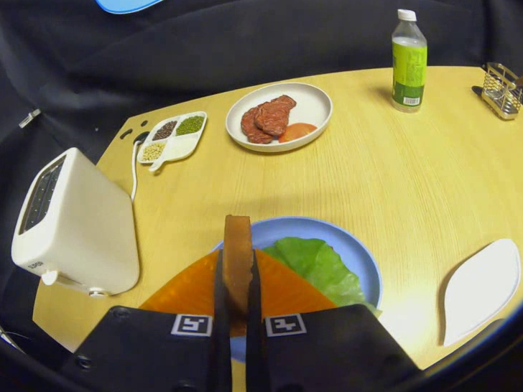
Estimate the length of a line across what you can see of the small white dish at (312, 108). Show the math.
True size: about 20.7 cm
Opposite edges: (225, 125), (332, 110)
Apparent size = sqrt((332 - 225)^2 + (125 - 110)^2) = 108 px
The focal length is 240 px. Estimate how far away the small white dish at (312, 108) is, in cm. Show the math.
Distance from the camera = focal length * true size / apparent size = 240 * 20.7 / 108 = 46.0 cm
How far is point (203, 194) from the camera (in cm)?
37.2
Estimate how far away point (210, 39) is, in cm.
52.9
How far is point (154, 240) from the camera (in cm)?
33.1
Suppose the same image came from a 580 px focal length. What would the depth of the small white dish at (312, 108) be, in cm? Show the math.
Distance from the camera = focal length * true size / apparent size = 580 * 20.7 / 108 = 111.2 cm
